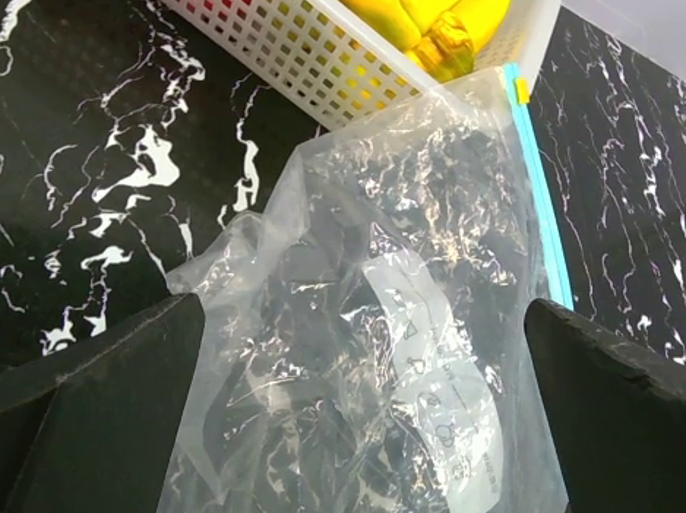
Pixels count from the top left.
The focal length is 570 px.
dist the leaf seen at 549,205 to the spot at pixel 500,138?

I'd need a view that shows the leaf, and this one doesn't.

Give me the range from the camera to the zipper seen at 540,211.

The zipper seen at 540,211 is at a depth of 304 millimeters.

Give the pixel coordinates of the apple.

I don't see the apple anywhere in the frame.

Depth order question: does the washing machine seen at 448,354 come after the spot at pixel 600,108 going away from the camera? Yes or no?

The camera can't see the washing machine from here.

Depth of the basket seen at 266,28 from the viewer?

The basket seen at 266,28 is at a depth of 319 millimeters.

